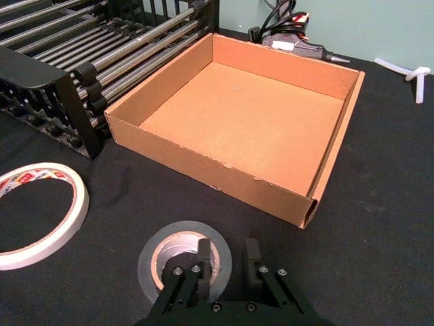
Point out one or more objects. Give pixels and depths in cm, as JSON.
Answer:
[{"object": "silver tape", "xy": [150, 259], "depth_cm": 18.5}]

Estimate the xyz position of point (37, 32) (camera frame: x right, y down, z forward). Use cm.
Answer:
(-24.3, -18.0, 35.3)

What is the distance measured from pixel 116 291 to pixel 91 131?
0.140 meters

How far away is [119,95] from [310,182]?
0.203 meters

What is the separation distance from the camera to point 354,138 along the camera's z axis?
28.2 centimetres

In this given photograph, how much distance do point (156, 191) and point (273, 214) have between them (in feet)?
0.336

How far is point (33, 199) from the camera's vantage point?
0.749ft

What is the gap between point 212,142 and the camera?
273 millimetres

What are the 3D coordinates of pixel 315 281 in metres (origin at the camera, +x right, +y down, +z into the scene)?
(0.068, 0.080, 0.186)

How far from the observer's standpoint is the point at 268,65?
0.346 m

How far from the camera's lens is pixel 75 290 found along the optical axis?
0.590ft

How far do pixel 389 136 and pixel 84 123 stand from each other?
1.001 feet

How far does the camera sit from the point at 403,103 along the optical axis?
1.066ft

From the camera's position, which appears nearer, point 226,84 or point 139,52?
point 139,52

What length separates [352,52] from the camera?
0.397 m

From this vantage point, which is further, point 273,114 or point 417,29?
point 417,29

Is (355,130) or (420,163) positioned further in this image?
(355,130)

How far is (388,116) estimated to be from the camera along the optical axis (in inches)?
12.12
